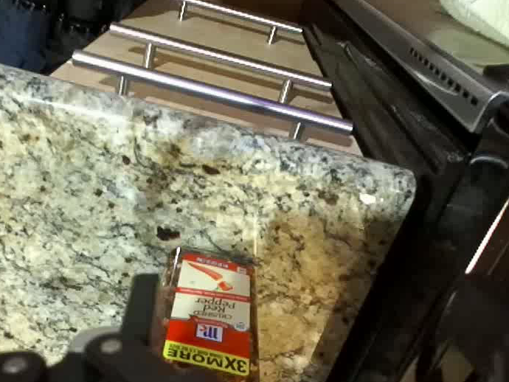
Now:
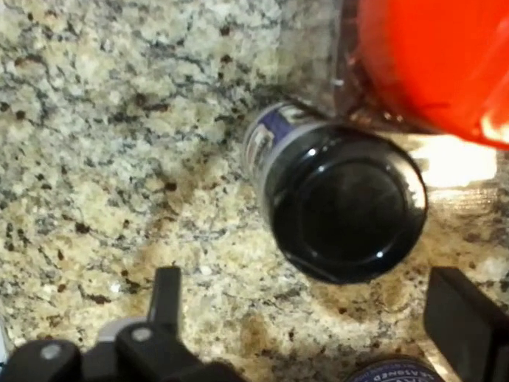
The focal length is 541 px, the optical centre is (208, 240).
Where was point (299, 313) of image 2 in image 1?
out of view
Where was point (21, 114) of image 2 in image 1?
out of view
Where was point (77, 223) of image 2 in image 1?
[5, 332]
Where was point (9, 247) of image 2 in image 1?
out of view
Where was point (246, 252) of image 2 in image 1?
hidden
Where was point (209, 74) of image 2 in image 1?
[112, 279]
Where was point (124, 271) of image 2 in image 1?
hidden
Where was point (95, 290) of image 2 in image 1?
hidden
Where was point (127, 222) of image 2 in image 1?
[39, 340]
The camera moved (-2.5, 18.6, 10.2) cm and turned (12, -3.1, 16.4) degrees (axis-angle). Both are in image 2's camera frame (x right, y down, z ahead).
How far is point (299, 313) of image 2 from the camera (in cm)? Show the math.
Same point in image 1: out of view, so can't triangulate
Depth by eye ≈ 28.1 cm
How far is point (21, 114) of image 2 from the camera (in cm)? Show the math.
Same point in image 1: out of view, so can't triangulate
Depth by eye ≈ 24.7 cm
